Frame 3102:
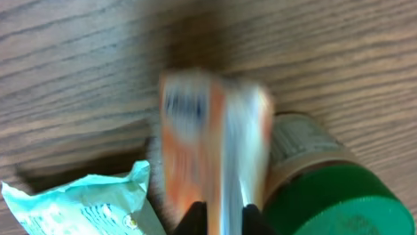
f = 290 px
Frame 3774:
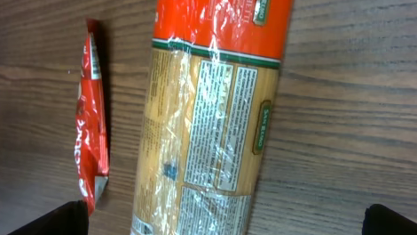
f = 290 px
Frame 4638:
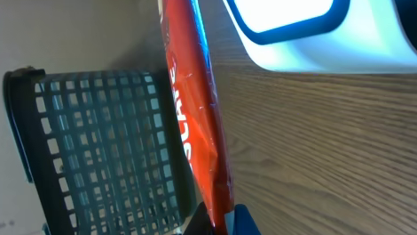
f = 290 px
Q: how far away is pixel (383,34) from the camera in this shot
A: 8.0 cm
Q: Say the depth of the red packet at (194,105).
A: 8.1 cm
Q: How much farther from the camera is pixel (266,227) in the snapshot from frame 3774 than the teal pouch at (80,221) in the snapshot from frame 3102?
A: 3.3 cm
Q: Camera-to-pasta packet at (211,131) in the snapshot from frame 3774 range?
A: 16.7 cm
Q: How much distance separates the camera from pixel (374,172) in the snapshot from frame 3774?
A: 16.7 cm
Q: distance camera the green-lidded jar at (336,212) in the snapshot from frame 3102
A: 11.0 cm
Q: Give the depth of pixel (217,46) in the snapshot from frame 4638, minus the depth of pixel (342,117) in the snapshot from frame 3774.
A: 16.9 cm
